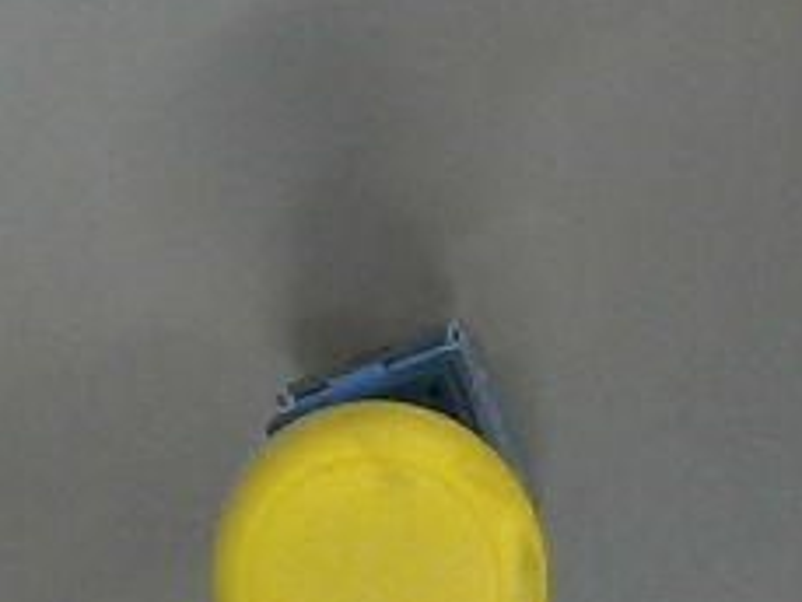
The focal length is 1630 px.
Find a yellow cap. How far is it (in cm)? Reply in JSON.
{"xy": [383, 575], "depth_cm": 19.4}
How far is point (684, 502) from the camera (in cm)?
25.8
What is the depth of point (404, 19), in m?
0.265
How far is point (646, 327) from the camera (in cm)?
25.9
